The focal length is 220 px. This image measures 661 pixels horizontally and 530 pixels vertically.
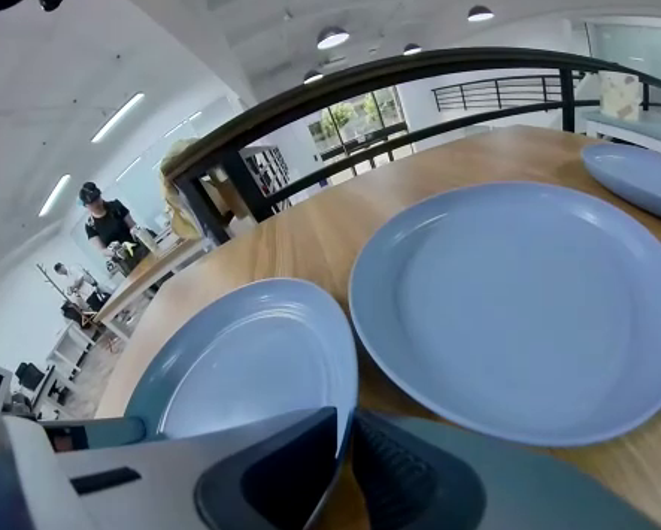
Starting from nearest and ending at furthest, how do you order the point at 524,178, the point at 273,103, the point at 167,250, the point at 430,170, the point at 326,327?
the point at 326,327 → the point at 524,178 → the point at 430,170 → the point at 273,103 → the point at 167,250

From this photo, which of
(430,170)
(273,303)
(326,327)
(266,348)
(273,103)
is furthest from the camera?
(273,103)

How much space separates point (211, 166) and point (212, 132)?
0.091 m

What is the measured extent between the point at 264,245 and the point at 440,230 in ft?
1.021

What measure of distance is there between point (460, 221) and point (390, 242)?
0.262 feet

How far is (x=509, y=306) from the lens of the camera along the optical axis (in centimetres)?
12.4

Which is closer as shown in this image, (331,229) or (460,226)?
(460,226)

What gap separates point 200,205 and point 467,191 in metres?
0.674

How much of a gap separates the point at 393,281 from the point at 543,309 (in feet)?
0.376

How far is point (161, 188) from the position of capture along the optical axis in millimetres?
589

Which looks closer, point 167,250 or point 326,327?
point 326,327

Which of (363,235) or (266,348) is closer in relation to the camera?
(266,348)

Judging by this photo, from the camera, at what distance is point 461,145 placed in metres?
0.473

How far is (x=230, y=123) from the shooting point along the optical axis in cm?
52.5

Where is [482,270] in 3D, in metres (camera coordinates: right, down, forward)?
(0.121, 0.002, 0.158)

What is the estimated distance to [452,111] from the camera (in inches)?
217.95

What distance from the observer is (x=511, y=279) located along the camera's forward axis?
140mm

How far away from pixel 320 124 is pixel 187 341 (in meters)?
6.924

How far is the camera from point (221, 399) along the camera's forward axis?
0.161 m

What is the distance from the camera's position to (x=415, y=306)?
15.8 centimetres

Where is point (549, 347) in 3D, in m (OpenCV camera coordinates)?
(0.129, 0.044, 0.091)

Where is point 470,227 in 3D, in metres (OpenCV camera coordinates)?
(0.136, -0.040, 0.198)

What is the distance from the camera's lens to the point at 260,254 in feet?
1.286
